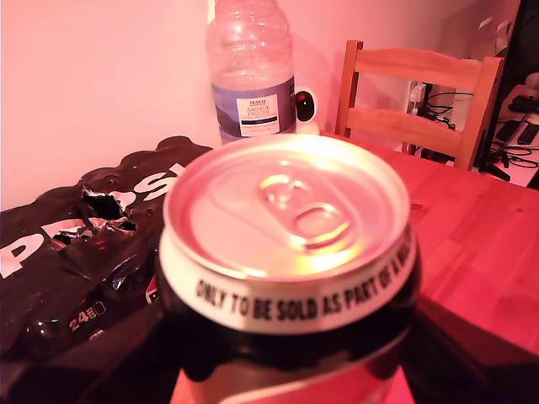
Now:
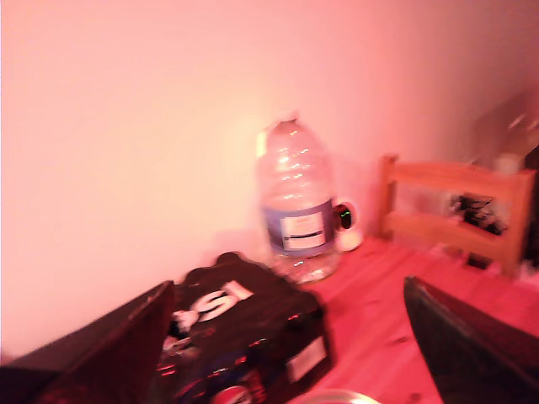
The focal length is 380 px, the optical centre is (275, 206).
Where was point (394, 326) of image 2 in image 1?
hidden
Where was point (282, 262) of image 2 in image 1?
hidden
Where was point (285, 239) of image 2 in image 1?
[235, 125]
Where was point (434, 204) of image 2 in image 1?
[395, 106]
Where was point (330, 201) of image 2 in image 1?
[289, 83]
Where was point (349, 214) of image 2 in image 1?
[307, 105]
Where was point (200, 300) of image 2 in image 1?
[138, 181]
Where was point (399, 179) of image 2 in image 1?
[363, 70]
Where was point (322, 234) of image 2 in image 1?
[277, 121]
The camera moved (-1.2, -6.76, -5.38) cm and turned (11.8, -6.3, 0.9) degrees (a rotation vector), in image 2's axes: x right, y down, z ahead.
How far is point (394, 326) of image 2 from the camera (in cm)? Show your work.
Match in image 1: hidden, so can't triangulate
Depth by eye ≈ 65.0 cm
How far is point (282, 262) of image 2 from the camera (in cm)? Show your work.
Match in image 1: hidden, so can't triangulate
Depth by eye ≈ 79.1 cm
